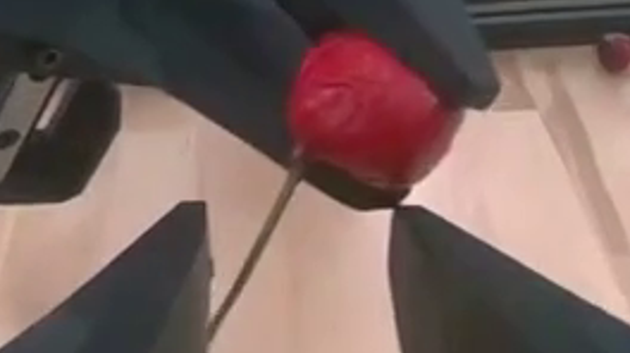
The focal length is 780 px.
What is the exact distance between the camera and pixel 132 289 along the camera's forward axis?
0.259ft

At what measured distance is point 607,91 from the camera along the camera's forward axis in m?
0.467

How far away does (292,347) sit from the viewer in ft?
1.119

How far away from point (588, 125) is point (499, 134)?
4.9 centimetres

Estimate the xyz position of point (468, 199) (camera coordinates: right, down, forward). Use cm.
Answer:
(7.6, 1.1, 40.4)

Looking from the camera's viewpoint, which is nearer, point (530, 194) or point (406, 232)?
point (406, 232)

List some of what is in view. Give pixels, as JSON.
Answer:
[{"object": "thin stem", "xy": [254, 251]}]

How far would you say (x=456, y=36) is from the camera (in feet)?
0.330

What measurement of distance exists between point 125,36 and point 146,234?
47 mm

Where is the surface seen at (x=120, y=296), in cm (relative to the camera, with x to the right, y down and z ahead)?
(-2.0, 1.2, 7.8)

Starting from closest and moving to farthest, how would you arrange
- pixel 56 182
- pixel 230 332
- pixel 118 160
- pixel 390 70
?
pixel 390 70 < pixel 56 182 < pixel 230 332 < pixel 118 160

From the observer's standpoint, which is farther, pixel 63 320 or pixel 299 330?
pixel 299 330

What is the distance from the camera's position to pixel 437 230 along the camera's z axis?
10.1 centimetres

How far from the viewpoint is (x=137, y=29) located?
0.127 m

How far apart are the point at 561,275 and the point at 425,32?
29.3 cm

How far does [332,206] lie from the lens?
1.320ft

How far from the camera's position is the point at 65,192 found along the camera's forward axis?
0.623ft
